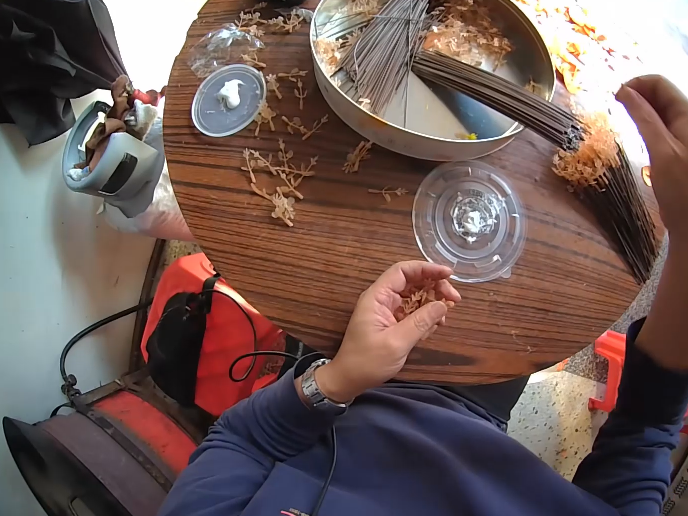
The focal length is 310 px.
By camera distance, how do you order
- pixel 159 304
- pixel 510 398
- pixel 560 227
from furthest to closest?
pixel 159 304 > pixel 510 398 > pixel 560 227

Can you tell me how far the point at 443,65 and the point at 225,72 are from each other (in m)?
0.278

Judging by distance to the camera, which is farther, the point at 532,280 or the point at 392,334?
the point at 532,280

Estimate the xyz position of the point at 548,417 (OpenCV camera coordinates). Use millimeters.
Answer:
(849, 686, 965)

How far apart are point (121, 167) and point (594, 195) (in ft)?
2.819

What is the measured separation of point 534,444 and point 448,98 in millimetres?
1382

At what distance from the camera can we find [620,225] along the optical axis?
305 millimetres

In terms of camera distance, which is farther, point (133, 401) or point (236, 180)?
point (133, 401)

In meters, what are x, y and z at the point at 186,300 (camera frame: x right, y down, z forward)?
(-0.325, 0.085, 0.569)

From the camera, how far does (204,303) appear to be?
0.559 m

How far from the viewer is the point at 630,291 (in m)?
0.316

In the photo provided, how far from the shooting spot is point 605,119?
280 millimetres

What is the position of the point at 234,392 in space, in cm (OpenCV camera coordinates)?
(-23.9, 28.0, 57.9)

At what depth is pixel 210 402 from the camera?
582 millimetres

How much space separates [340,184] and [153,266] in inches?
42.01

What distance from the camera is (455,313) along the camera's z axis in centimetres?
33.1

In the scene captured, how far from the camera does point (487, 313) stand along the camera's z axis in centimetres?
32.8

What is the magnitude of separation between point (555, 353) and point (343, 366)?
28.6 centimetres

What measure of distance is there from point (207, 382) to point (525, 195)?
672 millimetres

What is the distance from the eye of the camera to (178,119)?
33.8 cm

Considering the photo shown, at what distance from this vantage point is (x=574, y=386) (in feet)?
3.154

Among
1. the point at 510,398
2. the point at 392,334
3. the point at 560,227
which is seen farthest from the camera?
the point at 510,398

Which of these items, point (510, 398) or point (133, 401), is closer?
point (510, 398)
